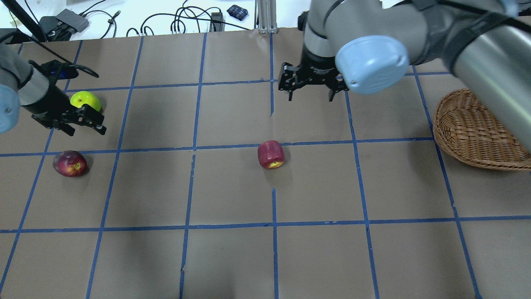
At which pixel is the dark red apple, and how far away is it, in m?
(69, 163), 0.820 m
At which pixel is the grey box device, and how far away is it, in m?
(62, 27), 1.228 m
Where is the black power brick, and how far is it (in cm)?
(218, 23), 117.7 cm
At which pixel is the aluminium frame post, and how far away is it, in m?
(265, 11), 0.980 m
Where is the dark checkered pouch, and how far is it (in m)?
(240, 13), 1.205 m
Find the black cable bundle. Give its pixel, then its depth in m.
(192, 15), 1.225 m
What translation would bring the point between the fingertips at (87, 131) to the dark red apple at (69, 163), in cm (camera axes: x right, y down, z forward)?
-8.5, 8.7, 5.8
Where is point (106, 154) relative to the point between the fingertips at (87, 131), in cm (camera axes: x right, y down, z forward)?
-2.6, 6.3, 13.9
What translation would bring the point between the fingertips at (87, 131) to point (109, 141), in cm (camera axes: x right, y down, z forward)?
-2.6, 2.2, 15.5
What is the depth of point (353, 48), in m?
0.34
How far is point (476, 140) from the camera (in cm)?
83.4
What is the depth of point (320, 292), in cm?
71.1
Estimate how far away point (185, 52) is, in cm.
105.3
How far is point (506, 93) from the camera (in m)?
0.29
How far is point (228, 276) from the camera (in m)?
0.74
